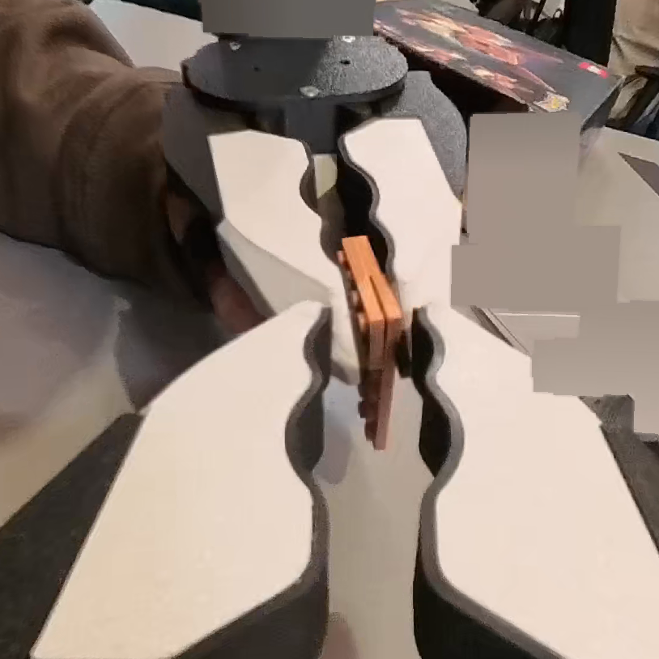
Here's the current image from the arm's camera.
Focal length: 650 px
* **depth reading for point column 241, row 183 (centimetres):** 18.0
* **depth to point column 397, row 335 (centimetres):** 14.6
* **depth of point column 343, row 340 (centimetres):** 14.7
* **point column 268, row 301 vs point column 84, row 196 farther:** point column 84, row 196
* **d(point column 252, row 548, point column 241, row 183) (centimetres):** 12.4
* **sensor-to-point column 252, row 548 distance (centimetres):** 7.5
* **estimated depth of point column 605, row 602 (centimetres):** 6.7
* **real distance point column 605, row 602 to point column 84, row 196 (centimetres):** 29.9
